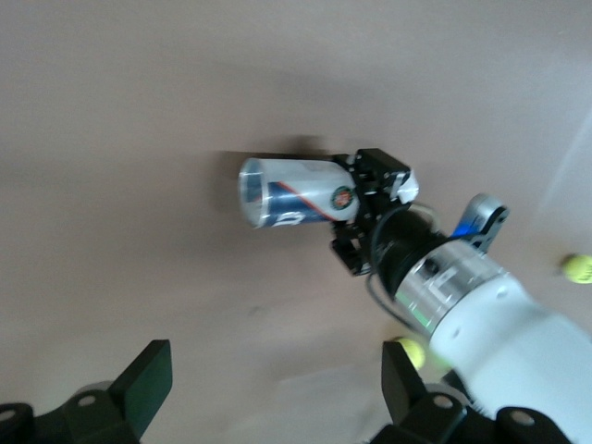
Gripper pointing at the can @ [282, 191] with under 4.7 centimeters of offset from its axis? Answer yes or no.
no
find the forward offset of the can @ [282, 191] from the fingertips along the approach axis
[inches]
7.4 inches
